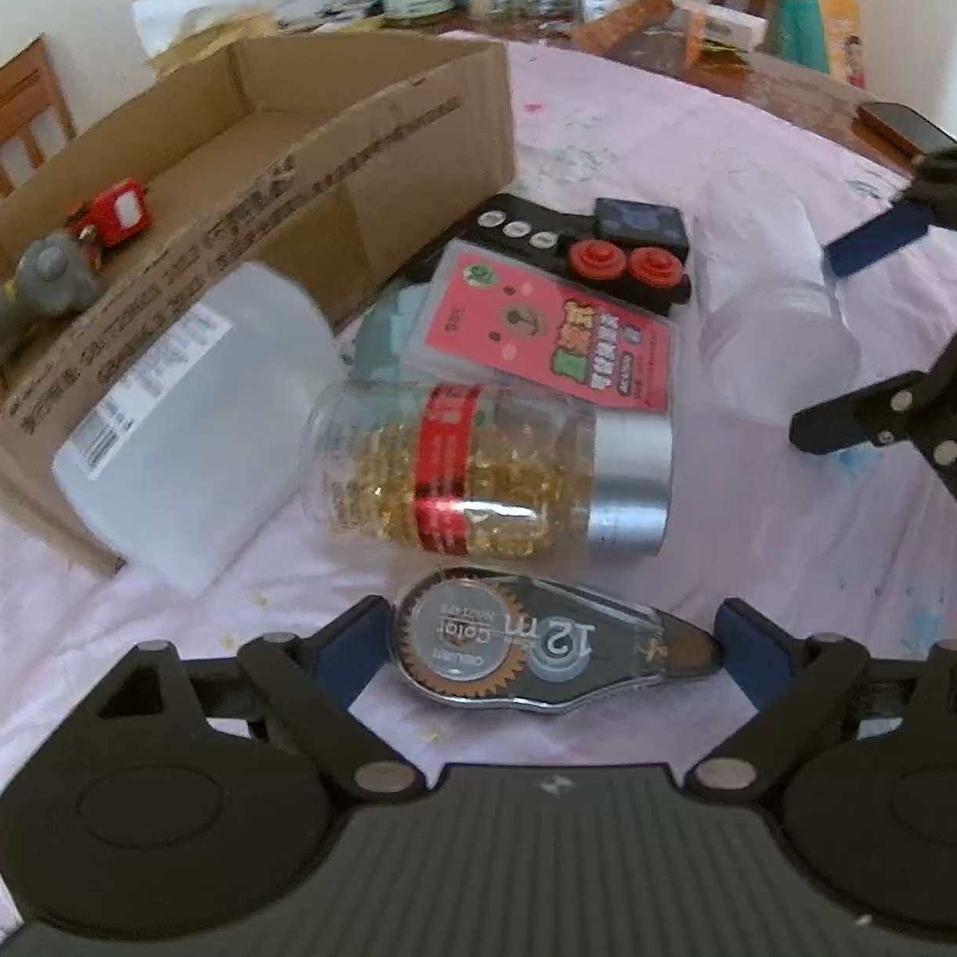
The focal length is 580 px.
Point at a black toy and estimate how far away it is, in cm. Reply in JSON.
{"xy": [602, 250], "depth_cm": 19.0}
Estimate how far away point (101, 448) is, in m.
0.111
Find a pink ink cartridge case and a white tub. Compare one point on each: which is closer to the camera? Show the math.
Pink ink cartridge case: at (555, 328), depth ≈ 18.0 cm
White tub: at (197, 421), depth ≈ 12.4 cm
Comparison: 12.4 < 18.0
Answer: white tub
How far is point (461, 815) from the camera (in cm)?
5.3
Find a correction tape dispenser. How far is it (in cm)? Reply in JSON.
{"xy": [532, 658], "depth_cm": 13.6}
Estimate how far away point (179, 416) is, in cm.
12.0
